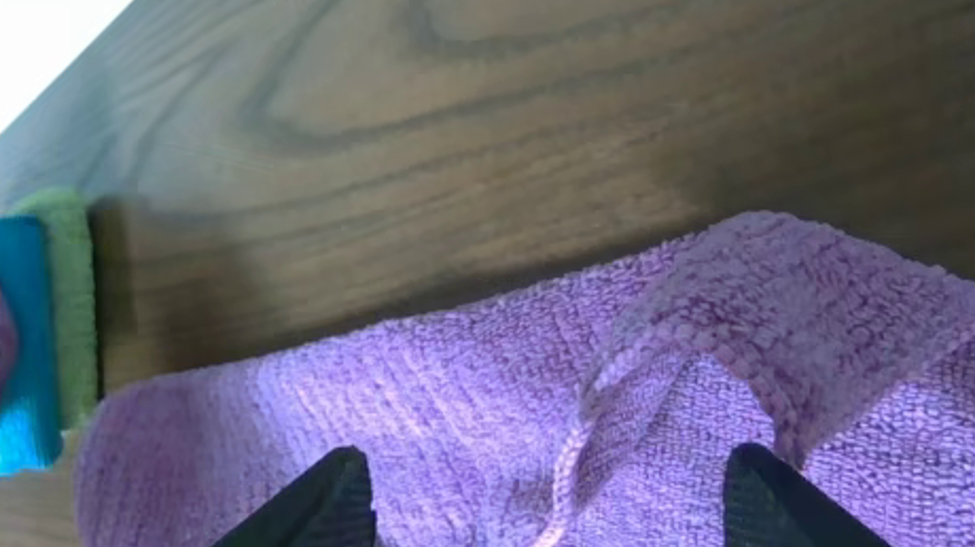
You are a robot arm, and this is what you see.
> distance gripper fingertips→the cloth at pixel x=547, y=410?
0.062 m
